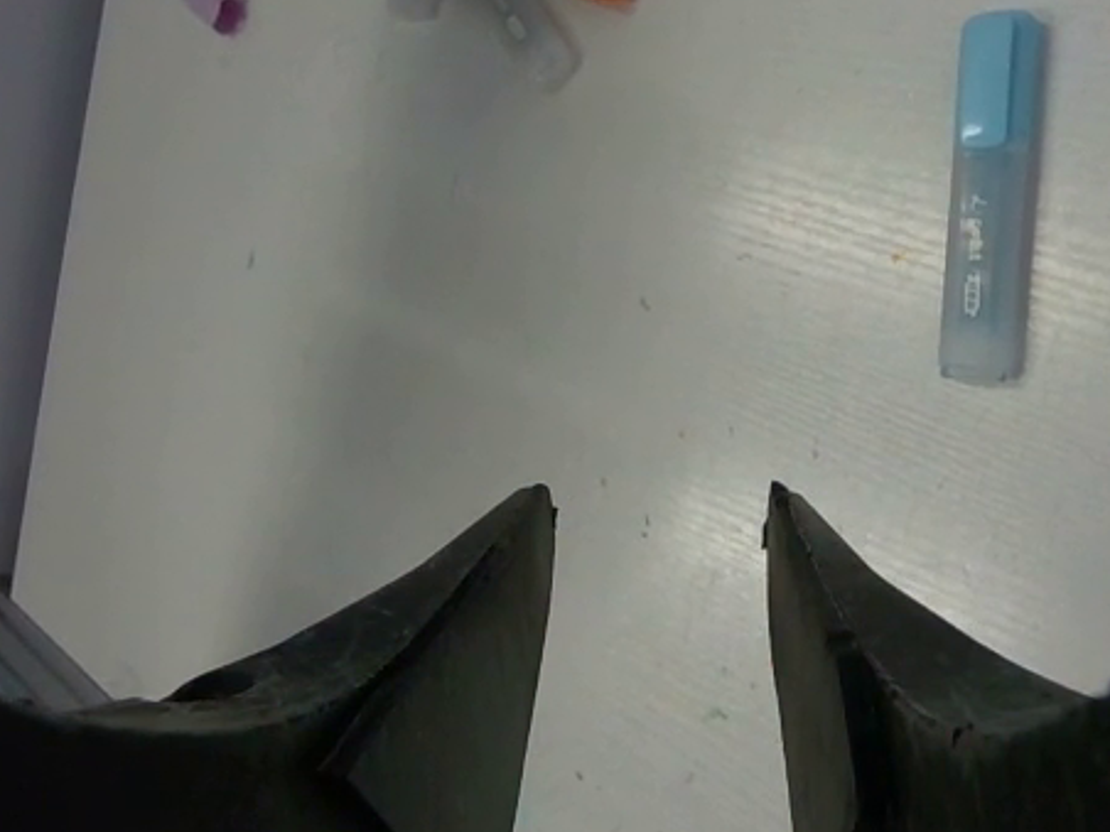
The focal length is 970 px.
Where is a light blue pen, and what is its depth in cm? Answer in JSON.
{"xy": [983, 268], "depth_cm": 30.4}
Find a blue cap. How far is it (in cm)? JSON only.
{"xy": [1000, 42], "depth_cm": 29.9}
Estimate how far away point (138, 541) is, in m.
0.61
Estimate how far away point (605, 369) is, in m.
0.40
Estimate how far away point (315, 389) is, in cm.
51.1
